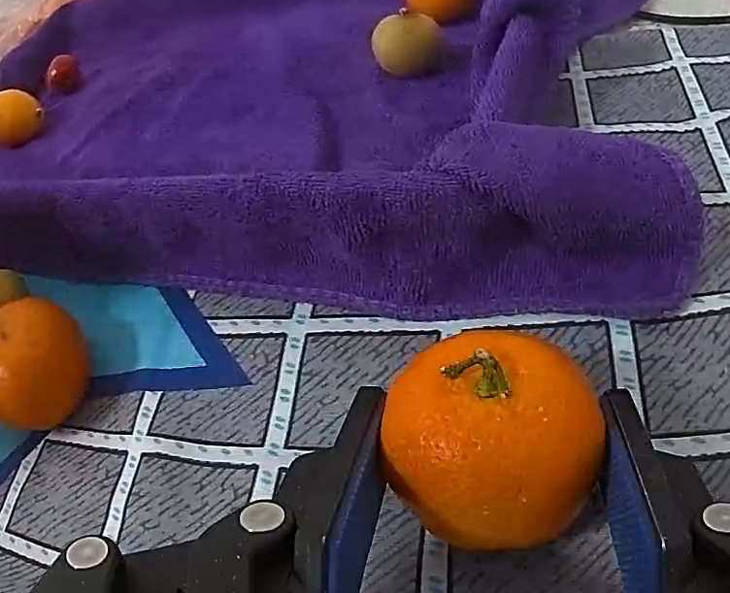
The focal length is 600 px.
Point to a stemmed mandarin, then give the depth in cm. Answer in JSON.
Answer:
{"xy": [494, 446], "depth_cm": 9.2}

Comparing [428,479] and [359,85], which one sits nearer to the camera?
[428,479]

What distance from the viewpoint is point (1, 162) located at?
0.932 feet

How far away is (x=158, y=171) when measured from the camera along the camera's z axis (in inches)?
8.97

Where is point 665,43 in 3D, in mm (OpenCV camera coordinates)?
(121, -105, 208)

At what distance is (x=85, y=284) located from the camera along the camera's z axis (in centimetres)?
20.4

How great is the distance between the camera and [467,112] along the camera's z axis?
20.0cm

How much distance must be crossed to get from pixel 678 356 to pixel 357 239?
3.27 inches

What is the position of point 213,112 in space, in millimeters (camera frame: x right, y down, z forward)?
(-69, -78, 247)

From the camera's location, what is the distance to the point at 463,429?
0.310 feet

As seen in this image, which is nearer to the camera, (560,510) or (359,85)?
(560,510)

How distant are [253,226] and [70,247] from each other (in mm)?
84

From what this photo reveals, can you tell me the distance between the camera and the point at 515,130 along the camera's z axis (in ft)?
0.444

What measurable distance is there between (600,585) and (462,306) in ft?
0.253

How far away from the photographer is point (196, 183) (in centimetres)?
15.7

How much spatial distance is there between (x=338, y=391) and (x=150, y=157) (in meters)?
0.146

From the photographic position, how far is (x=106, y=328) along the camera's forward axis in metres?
0.187
